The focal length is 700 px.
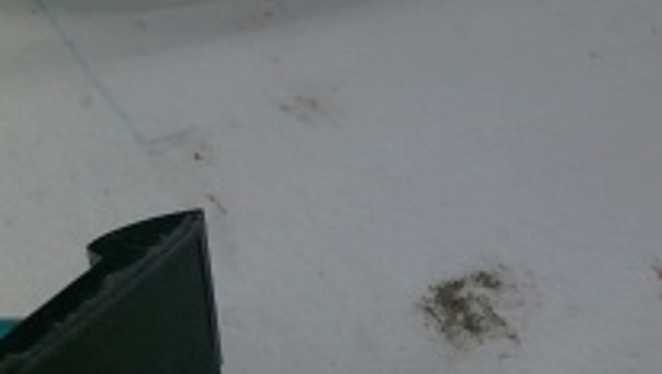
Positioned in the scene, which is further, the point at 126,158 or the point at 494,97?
the point at 494,97

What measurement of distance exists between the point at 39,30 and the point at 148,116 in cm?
4.3

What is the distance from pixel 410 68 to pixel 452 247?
6.7 cm

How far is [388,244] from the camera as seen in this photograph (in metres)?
0.169

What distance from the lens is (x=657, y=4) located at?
0.260 m

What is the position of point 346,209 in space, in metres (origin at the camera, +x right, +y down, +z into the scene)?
(0.005, 0.006, 0.175)

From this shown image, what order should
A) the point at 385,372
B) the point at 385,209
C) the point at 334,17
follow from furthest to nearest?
the point at 334,17
the point at 385,209
the point at 385,372

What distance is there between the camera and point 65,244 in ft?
0.527

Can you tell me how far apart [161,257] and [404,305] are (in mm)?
87

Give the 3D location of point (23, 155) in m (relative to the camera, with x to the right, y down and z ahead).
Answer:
(-0.069, -0.007, 0.176)

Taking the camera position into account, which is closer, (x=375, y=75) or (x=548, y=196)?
(x=548, y=196)

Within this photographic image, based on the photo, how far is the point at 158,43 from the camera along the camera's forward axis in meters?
0.207

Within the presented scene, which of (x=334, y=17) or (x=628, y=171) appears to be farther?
(x=334, y=17)

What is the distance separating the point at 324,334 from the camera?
0.500ft

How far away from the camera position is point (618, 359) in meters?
0.154

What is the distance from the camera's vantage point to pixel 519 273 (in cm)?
16.7

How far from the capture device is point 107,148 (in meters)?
0.180

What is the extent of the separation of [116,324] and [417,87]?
15.0cm

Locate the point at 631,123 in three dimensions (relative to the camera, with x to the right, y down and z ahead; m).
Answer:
(0.096, -0.021, 0.210)

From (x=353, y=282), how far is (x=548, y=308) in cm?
4.7

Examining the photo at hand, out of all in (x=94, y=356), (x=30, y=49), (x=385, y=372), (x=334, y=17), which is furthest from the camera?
(x=334, y=17)

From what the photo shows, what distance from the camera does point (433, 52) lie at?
8.67 inches

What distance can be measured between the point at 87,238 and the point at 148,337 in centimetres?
9.0
